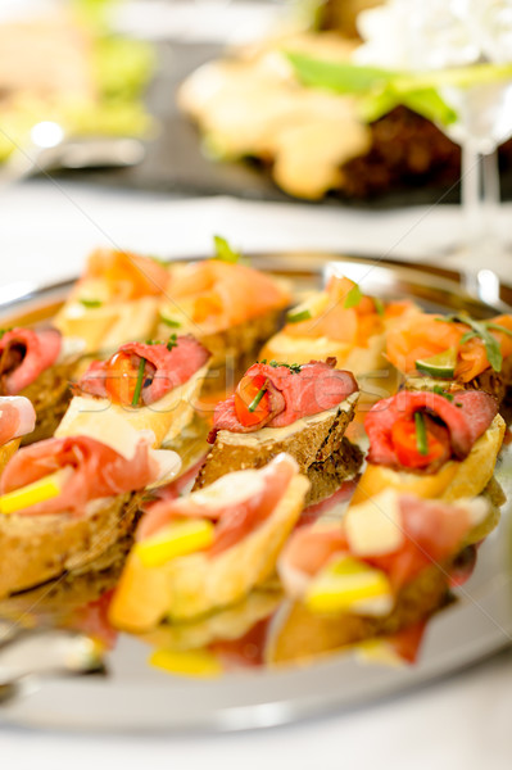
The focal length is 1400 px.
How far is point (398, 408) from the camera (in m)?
0.470
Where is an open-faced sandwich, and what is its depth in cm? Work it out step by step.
Position in the image: (368, 573)
Endpoints: (271, 634), (484, 501)
Span in pixels = √((484 - 271)² + (634 - 501)²) = 251 px
True span ≈ 7.3 cm
Distance from the camera = focal length × true span / span in pixels = 1400 × 7.3 / 251 = 40.7 cm
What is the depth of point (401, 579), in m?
0.400
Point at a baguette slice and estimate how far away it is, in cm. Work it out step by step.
Position in the image: (205, 573)
Endpoints: (113, 624), (303, 503)
Span in pixels = √((303 - 113)² + (624 - 503)²) = 225 px
True span ≈ 6.7 cm
Distance from the camera = focal length × true span / span in pixels = 1400 × 6.7 / 225 = 41.7 cm
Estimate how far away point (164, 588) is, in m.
0.413
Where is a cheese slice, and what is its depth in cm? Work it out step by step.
Position in the image: (375, 525)
Endpoints: (356, 555), (395, 492)
Span in pixels = √((395 - 356)² + (555 - 492)²) = 74 px
True span ≈ 2.2 cm
Distance from the camera = focal length × true span / span in pixels = 1400 × 2.2 / 74 = 41.6 cm
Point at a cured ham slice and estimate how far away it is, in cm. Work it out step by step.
Position in the image: (402, 560)
Endpoints: (279, 562), (484, 516)
Span in pixels = √((484 - 279)² + (562 - 516)²) = 210 px
True span ≈ 6.2 cm
Distance from the camera = focal length × true span / span in pixels = 1400 × 6.2 / 210 = 41.3 cm
